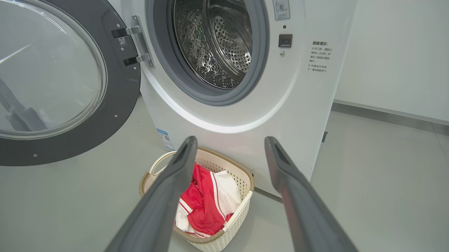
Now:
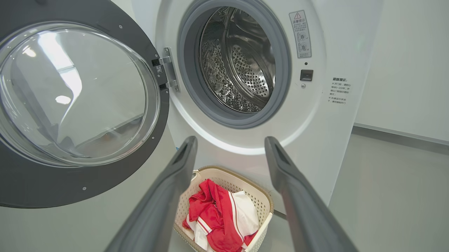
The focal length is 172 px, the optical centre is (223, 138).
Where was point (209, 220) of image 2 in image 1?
[191, 200]
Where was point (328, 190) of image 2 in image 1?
[309, 166]
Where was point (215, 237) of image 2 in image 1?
[195, 217]
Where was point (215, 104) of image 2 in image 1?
[194, 80]
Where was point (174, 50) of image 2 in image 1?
[143, 19]
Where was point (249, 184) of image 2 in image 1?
[231, 164]
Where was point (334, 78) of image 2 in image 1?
[314, 42]
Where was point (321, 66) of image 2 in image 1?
[301, 28]
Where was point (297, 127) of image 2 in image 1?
[277, 101]
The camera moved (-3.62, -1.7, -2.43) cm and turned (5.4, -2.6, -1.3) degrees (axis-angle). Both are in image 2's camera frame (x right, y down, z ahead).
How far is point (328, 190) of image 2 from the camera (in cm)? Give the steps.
In image 1: (309, 166)
Lens distortion: small
Corrected for the turn = (309, 166) rotated by (-5.4, 2.6, 1.3) degrees = (320, 186)
Parallax in x = 320 - 328 = -8 px, too small to triangulate
Depth: about 41.0 cm
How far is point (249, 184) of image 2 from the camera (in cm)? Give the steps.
In image 1: (231, 164)
Lens distortion: small
Corrected for the turn = (231, 164) rotated by (-5.4, 2.6, 1.3) degrees = (238, 181)
Parallax in x = 238 - 249 = -11 px
Pixels from centre = 238 - 223 = 15 px
Depth = (focal length * move right - pixels from centre * move ahead) / parallax = (172 * (-3.62) - 15 * (-2.43)) / (-11) = (-622.64 - (-36.45)) / (-11) = -586.19 / (-11) = 53.3 cm
